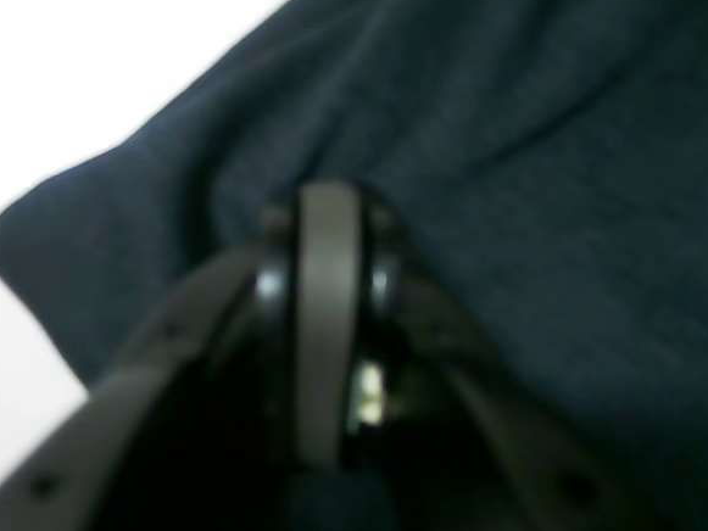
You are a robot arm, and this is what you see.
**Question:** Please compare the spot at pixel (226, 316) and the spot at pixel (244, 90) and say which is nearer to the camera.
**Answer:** spot at pixel (226, 316)

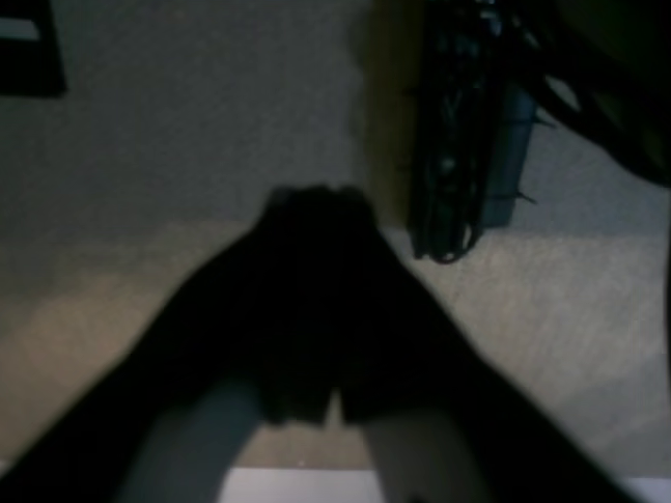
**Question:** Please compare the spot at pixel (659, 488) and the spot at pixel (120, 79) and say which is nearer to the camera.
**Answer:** spot at pixel (120, 79)

